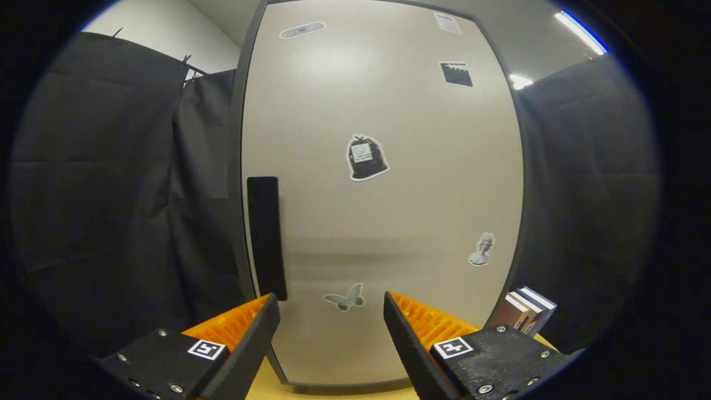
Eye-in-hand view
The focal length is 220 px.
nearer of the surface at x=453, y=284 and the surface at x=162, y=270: The surface at x=453, y=284
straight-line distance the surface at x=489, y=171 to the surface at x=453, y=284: 16.5 centimeters
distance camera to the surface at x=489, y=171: 23.2 centimeters
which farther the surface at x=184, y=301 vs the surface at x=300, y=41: The surface at x=184, y=301
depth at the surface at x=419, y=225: 23.5 centimeters
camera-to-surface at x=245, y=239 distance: 21.1 centimeters
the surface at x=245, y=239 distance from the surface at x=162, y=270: 100.1 centimeters
